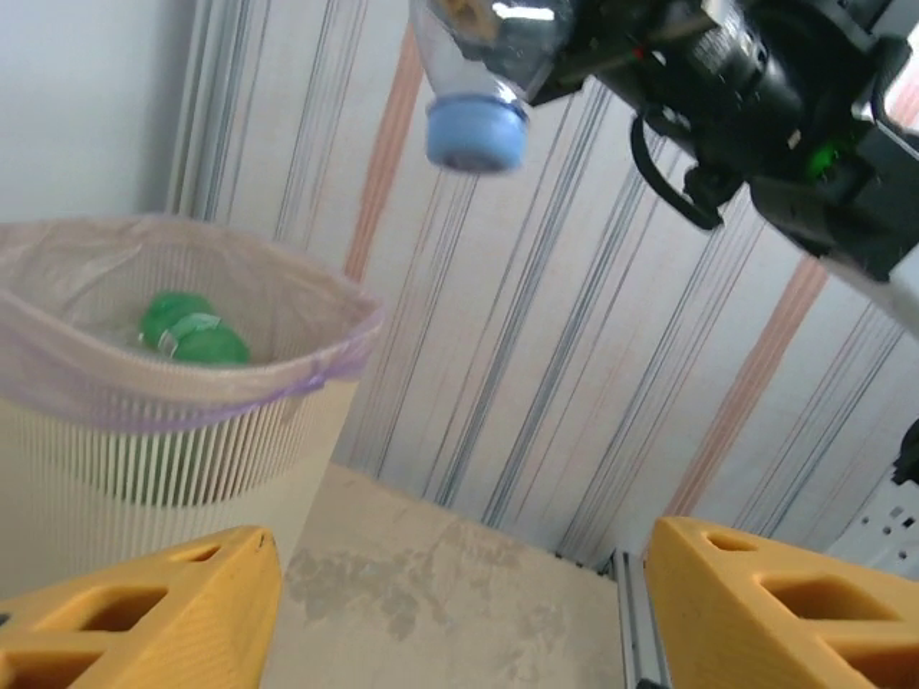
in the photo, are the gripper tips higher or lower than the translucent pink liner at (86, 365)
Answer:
lower
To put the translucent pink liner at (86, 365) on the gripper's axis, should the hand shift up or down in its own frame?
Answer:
down
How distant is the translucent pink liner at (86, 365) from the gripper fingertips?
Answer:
~11.0 in
